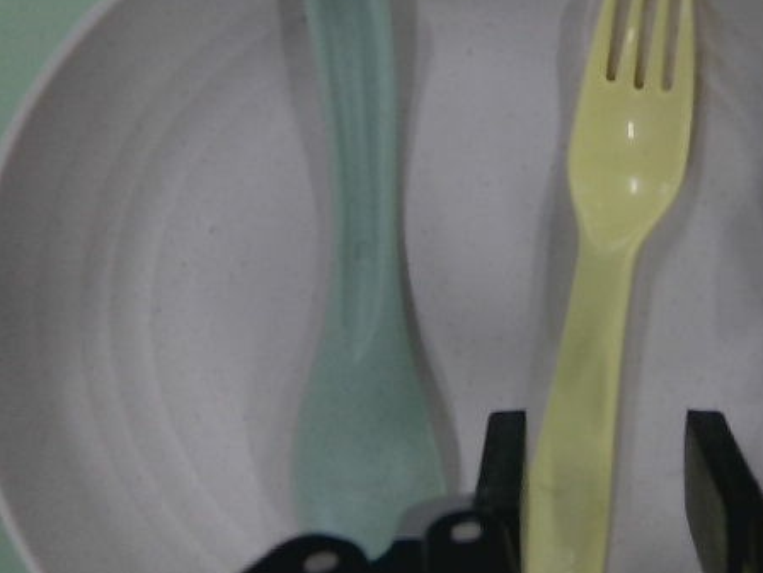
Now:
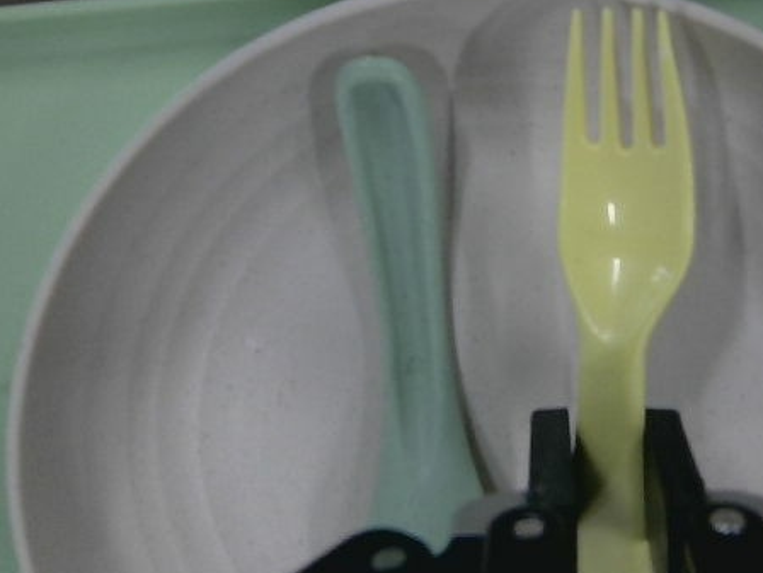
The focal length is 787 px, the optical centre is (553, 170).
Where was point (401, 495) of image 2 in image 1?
[343, 375]
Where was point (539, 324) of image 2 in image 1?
[485, 221]
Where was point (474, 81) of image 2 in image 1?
out of view
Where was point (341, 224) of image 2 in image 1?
[299, 110]
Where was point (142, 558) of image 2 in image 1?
[89, 423]
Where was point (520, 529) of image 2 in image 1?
on the gripper
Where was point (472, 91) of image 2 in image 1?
out of view
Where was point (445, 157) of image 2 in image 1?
[403, 51]
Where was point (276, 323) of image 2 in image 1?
[232, 204]
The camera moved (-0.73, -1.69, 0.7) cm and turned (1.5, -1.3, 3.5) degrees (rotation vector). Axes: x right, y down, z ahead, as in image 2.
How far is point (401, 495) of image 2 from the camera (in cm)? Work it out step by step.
In image 1: (343, 375)
Lens distortion: small
With the camera's turn undone = (343, 375) rotated by (-1.5, 1.3, -3.5) degrees = (374, 408)
Disparity in y = 408 - 495 = -87 px
Pixels from centre = 408 - 170 = 238 px
Depth = (focal length * move down - pixels from centre * move ahead) / disparity = (787 * (-1.69) - 238 * 0.7) / (-87) = (-1330.03 - 166.6) / (-87) = -1496.63 / (-87) = 17.2 cm
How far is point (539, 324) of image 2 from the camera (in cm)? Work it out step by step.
In image 1: (485, 221)
Lens distortion: small
With the camera's turn undone = (485, 221) rotated by (-1.5, 1.3, -3.5) degrees = (507, 245)
Disparity in y = 245 - 324 = -79 px
Pixels from centre = 245 - 170 = 75 px
Depth = (focal length * move down - pixels from centre * move ahead) / disparity = (787 * (-1.69) - 75 * 0.7) / (-79) = (-1330.03 - 52.5) / (-79) = -1382.53 / (-79) = 17.5 cm
